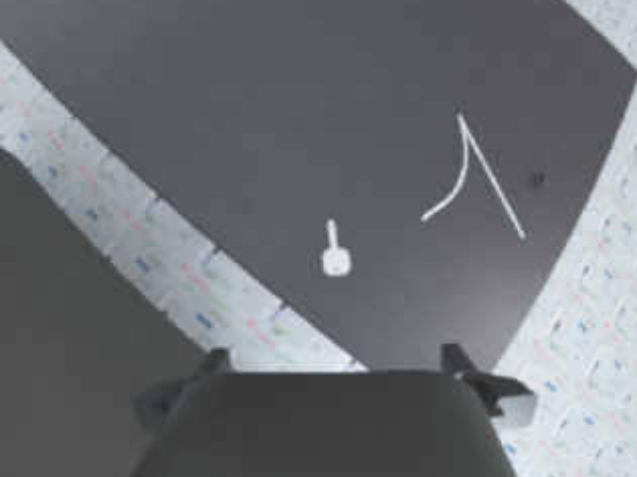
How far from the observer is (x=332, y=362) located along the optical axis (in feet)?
4.268

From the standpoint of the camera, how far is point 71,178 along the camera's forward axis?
1.385m

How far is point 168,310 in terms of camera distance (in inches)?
51.23

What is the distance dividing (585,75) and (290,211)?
1.854 ft

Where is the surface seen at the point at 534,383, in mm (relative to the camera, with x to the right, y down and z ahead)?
(875, 576, 1328)

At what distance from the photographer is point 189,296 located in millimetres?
1318

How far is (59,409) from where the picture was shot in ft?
1.158

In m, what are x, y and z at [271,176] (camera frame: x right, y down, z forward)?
(-0.053, -0.070, 0.438)

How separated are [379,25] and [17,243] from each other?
0.802m

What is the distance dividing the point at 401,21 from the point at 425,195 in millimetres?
281

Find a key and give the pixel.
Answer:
(334, 255)

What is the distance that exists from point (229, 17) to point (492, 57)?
390mm

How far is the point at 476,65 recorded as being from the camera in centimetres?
50.3

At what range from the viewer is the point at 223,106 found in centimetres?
45.5

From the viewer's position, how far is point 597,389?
4.387ft
